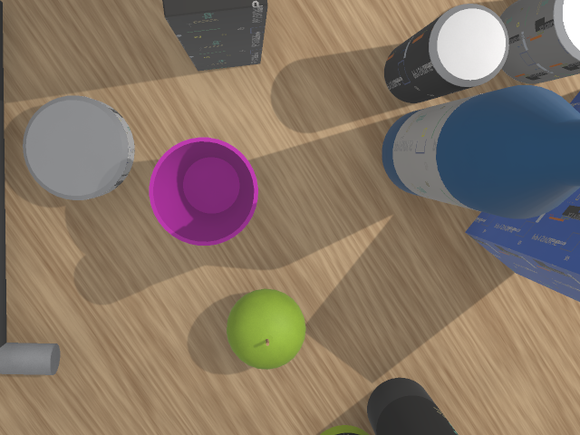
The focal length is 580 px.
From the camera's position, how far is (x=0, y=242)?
483 mm

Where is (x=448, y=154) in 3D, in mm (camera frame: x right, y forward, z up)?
(93, 345, 37)

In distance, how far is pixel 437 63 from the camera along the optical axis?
0.379m

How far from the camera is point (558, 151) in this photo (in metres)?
0.266

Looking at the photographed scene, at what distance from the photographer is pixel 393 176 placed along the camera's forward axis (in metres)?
0.496

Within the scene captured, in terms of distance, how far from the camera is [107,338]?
517mm

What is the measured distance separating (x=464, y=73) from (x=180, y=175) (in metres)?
0.239

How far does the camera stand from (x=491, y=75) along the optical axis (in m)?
0.382

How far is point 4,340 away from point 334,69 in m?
0.371

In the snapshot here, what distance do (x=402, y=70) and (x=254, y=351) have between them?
0.818 ft

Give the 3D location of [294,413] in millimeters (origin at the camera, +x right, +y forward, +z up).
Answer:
(4, 537, -182)

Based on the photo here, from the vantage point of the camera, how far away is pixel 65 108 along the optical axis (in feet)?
1.504

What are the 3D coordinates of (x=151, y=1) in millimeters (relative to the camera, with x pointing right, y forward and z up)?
(-117, 488, 183)

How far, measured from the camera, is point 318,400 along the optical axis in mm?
537

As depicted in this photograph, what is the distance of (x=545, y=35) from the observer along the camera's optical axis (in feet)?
1.389

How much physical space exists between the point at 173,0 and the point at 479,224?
0.334 meters
